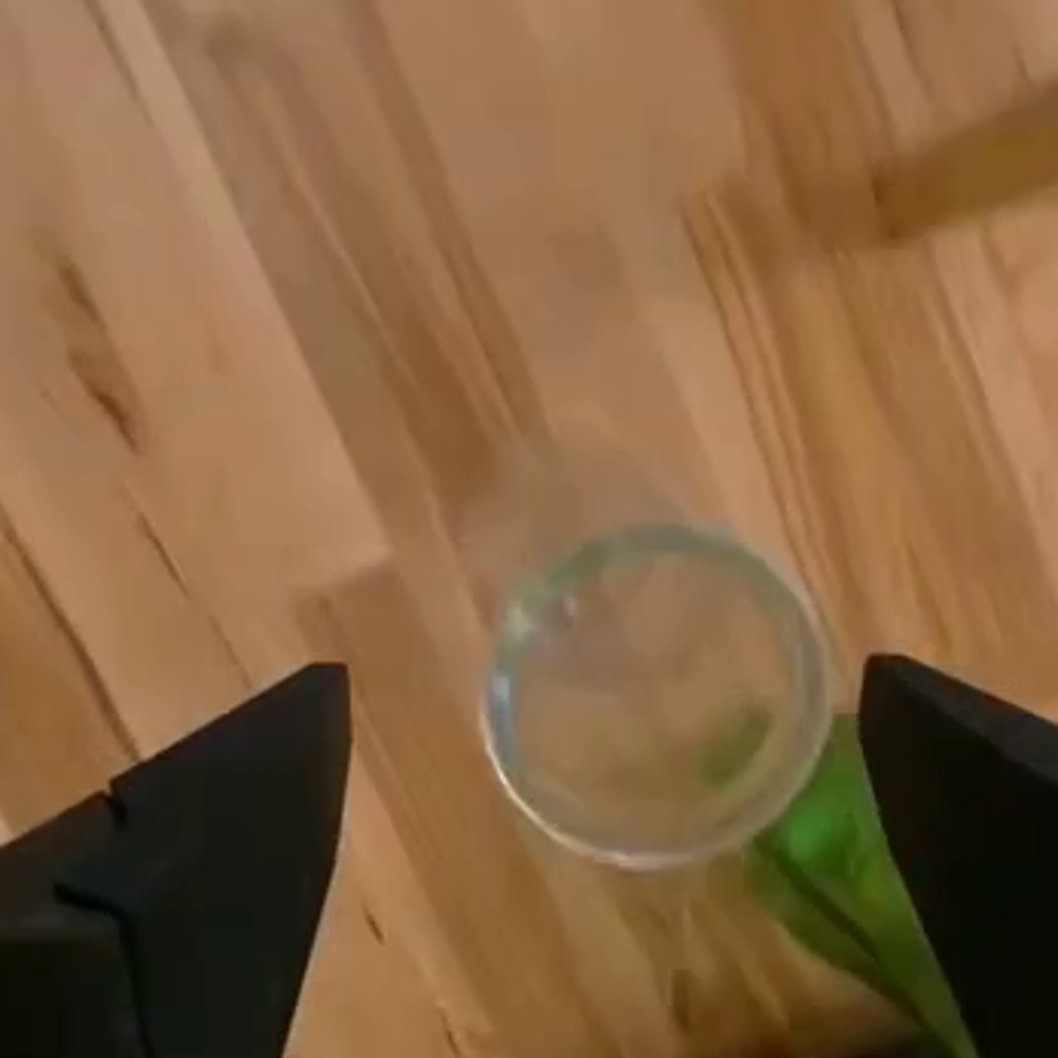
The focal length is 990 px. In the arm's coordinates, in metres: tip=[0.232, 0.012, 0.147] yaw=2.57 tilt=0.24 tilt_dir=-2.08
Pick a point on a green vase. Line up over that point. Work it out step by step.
Green vase: at (836, 867)
Going straight down, the gripper lands at: (565, 529)
Gap right in the image ≈ 0.079 m
Gap up in the image ≈ -0.098 m
Image right, in the arm's axes = (cos(yaw), sin(yaw)) = (cos(2.57), sin(2.57)) = (-0.841, 0.541)
Image up, in the arm's axes = (-sin(yaw), cos(yaw)) = (-0.541, -0.841)
Move = gap right × image right + gap up × image up = 0.079 × (-0.841, 0.541) + (-0.098) × (-0.541, -0.841) = (-0.013, 0.125) m
New position = tip + move = (0.232, 0.012) + (-0.013, 0.125) = (0.219, 0.137) m
Length of the move = √((-0.013)² + 0.125²) = 0.126 m
Already lined up (within 0.02 m)? 0.126 ≥ 0.02, so no
